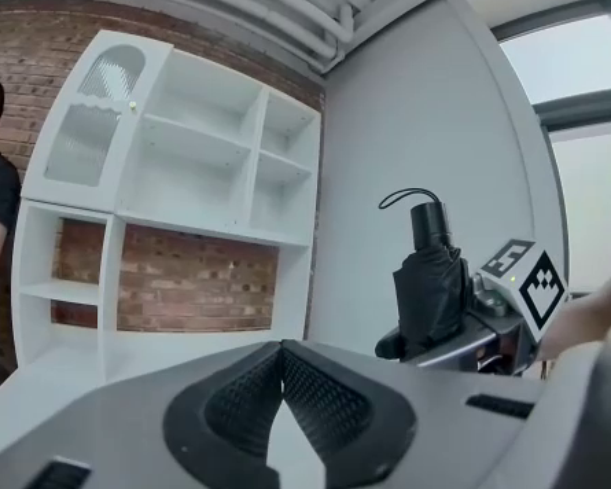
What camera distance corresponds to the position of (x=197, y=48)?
788 mm

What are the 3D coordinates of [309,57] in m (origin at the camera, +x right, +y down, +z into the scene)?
(0.067, -1.230, 1.074)

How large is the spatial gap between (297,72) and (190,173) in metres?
1.16

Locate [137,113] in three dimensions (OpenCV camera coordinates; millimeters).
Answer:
(-489, -394, 427)

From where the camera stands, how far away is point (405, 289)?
0.21 m

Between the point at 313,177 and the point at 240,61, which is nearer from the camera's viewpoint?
the point at 313,177

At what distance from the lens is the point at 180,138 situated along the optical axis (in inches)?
23.09

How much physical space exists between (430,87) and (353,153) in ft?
1.75

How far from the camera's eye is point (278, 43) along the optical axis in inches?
38.00

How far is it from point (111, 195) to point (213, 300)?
2.066 ft

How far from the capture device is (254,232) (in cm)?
68.6

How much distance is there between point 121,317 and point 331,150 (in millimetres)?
1464

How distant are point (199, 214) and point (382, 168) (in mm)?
895

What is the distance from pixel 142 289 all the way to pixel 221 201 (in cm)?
51.1

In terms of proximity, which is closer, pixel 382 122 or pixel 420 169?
pixel 420 169

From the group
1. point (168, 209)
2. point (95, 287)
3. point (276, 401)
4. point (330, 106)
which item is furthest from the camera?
point (330, 106)

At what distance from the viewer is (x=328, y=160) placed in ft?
4.26

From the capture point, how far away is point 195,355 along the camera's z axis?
736mm

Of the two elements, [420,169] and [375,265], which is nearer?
[420,169]

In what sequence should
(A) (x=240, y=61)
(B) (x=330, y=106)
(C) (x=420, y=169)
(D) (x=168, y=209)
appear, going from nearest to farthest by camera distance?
(D) (x=168, y=209), (C) (x=420, y=169), (A) (x=240, y=61), (B) (x=330, y=106)

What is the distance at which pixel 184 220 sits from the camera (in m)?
0.55

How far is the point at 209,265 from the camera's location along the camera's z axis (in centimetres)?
87.9

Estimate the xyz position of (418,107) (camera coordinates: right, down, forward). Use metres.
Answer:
(0.564, -0.646, 0.842)
